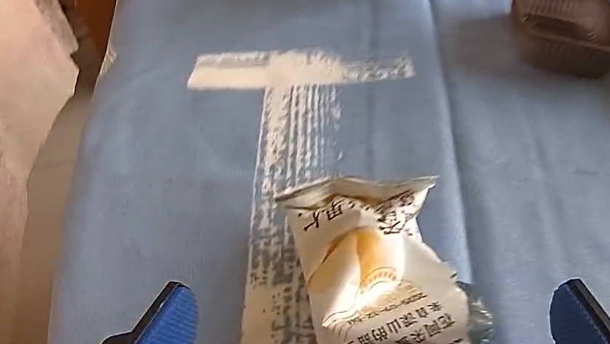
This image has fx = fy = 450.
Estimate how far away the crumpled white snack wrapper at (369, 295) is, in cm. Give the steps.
Actual size ≈ 4.6 cm
Opposite edges: (310, 308), (457, 277)
Apparent size = √((457 − 310)² + (308 − 277)²) = 150 px
Depth = focal length × actual size / apparent size = 450 × 4.6 / 150 = 13.8 cm
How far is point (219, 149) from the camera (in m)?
0.195
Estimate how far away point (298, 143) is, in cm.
19.7
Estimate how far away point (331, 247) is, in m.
0.141
